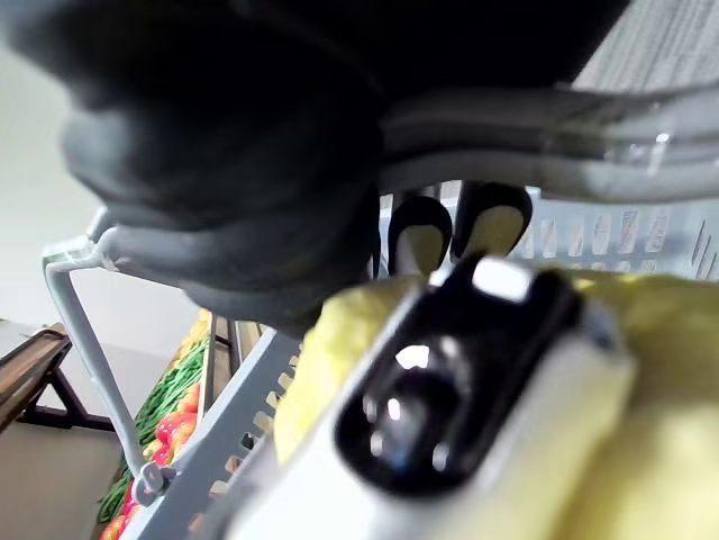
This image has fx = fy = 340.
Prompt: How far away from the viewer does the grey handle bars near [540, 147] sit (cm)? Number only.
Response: 6.3

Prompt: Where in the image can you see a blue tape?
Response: not in the image

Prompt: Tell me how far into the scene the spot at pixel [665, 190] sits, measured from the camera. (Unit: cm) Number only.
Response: 6.5

